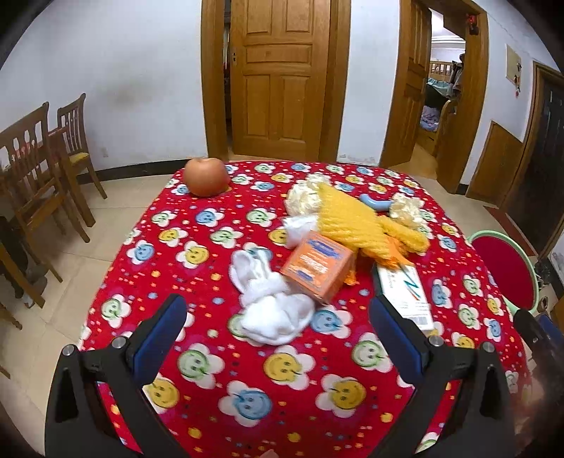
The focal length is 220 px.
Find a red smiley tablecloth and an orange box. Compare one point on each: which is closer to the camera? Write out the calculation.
Red smiley tablecloth: at (197, 282), depth ≈ 21.2 cm
Orange box: at (319, 264), depth ≈ 17.6 cm
Depths: 17.6 < 21.2
Answer: orange box
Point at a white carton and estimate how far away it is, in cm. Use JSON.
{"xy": [405, 289], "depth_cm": 18.3}
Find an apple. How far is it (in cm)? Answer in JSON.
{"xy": [206, 176], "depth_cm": 31.4}
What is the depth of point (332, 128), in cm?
136.9
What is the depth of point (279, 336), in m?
0.156
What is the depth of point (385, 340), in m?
0.084
